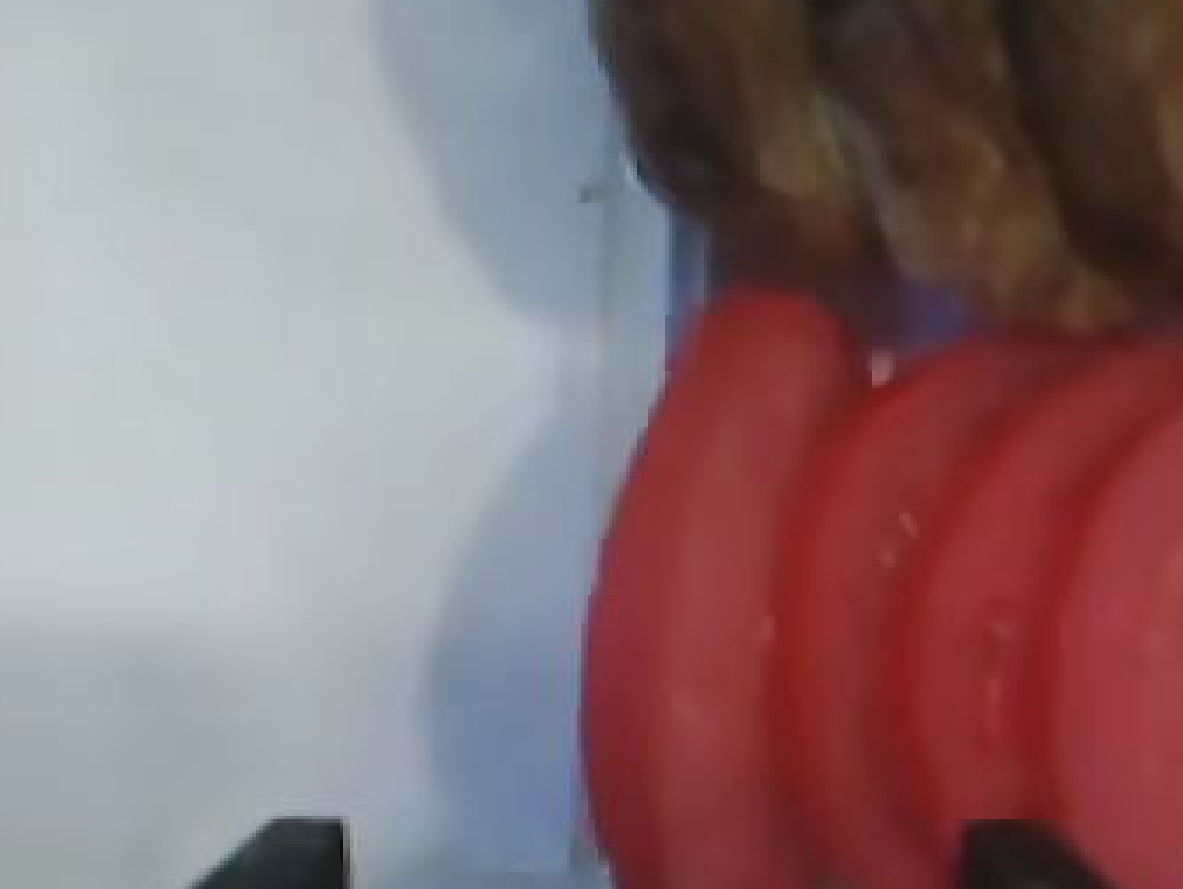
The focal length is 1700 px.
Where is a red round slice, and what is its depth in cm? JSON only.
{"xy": [883, 477], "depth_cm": 19.8}
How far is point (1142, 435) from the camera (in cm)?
20.3
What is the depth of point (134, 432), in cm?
24.0
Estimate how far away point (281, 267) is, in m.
0.236
